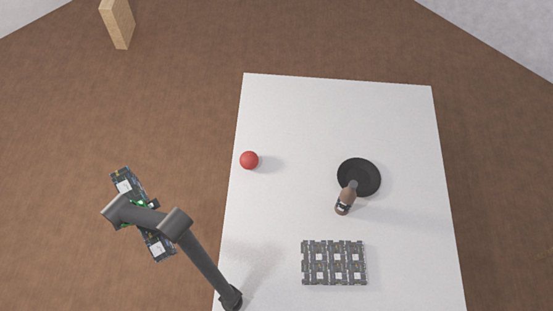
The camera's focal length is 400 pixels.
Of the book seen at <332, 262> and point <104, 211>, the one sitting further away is the book seen at <332, 262>.
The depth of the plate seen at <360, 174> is 1.64 meters.
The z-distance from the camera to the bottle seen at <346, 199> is 1.43 meters.
